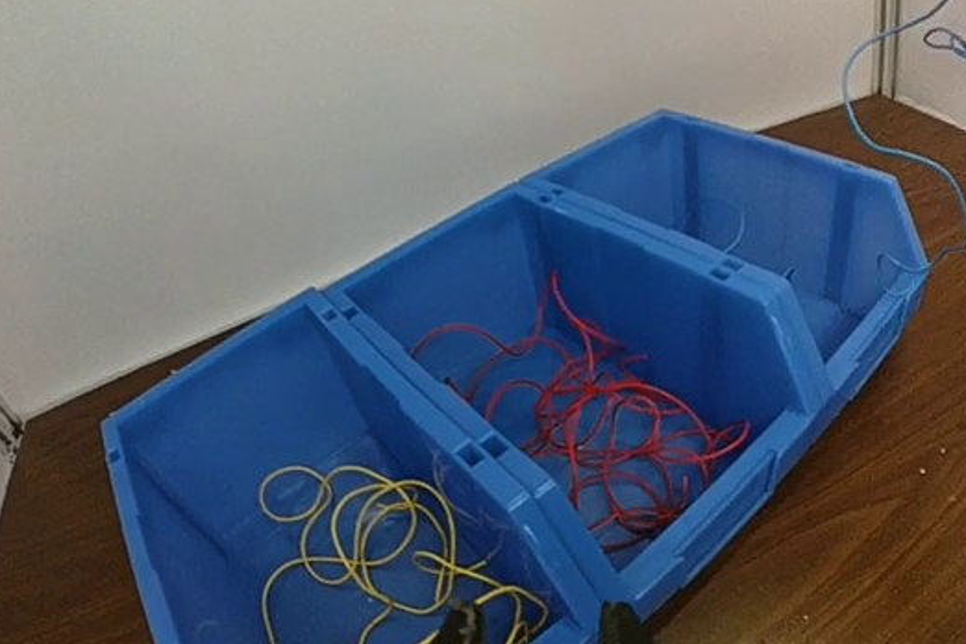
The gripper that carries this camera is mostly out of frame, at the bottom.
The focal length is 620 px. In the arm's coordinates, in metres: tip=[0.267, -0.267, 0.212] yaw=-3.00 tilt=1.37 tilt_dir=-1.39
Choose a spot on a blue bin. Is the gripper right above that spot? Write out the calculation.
Blue bin: at (711, 326)
Spot straight below the gripper: below the picture
Gap right in the picture ≈ 0.072 m
Gap up in the picture ≈ 0.208 m
Picture right, in the arm's axes = (cos(yaw), sin(yaw)) = (cos(-3.00), sin(-3.00)) = (-0.990, -0.141)
Picture up, in the arm's axes = (-sin(yaw), cos(yaw)) = (0.141, -0.990)
Move = gap right · picture right + gap up · picture up = 0.072 · (-0.990, -0.141) + 0.208 · (0.141, -0.990) = (-0.042, -0.216) m
Goal = tip + move = (0.267, -0.267) + (-0.042, -0.216) = (0.225, -0.483) m
Length of the move = √((-0.042)² + (-0.216)²) = 0.220 m
Lined up (within 0.02 m)? 0.220 ≥ 0.02, so no
